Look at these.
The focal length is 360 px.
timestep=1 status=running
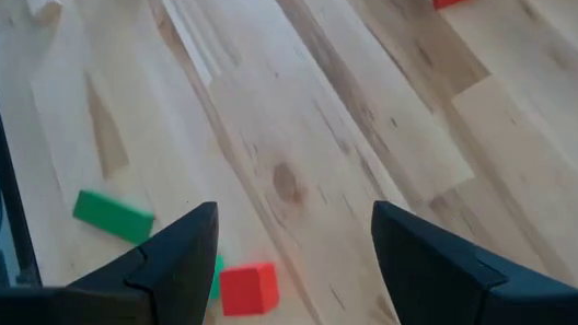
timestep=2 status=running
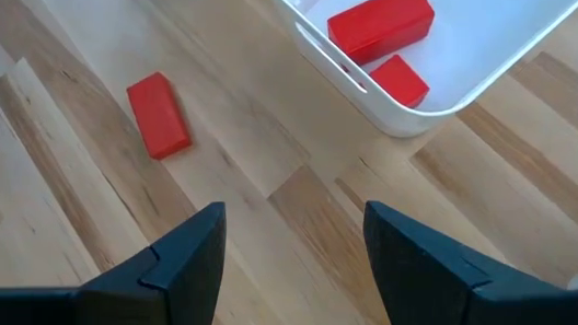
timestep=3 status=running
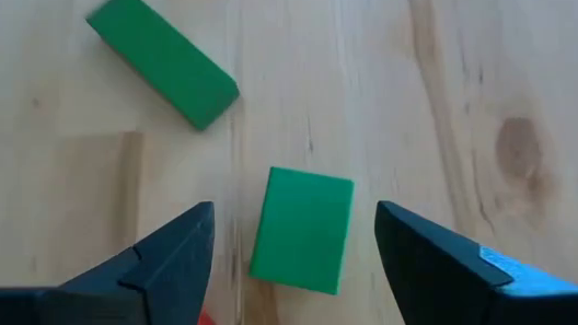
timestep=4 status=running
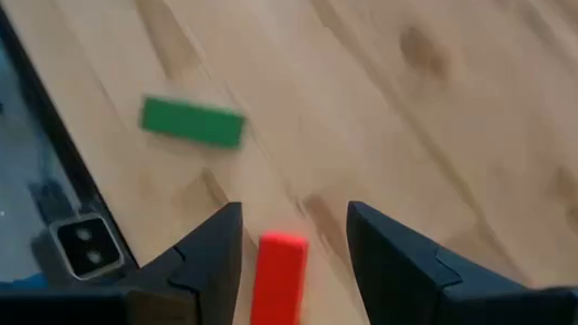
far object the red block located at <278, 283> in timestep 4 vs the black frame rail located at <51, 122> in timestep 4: the black frame rail
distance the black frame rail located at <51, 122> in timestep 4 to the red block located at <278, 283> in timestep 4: 23.5 cm
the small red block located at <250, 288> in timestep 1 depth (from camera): 22.6 cm
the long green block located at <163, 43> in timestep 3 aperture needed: 2.5 cm
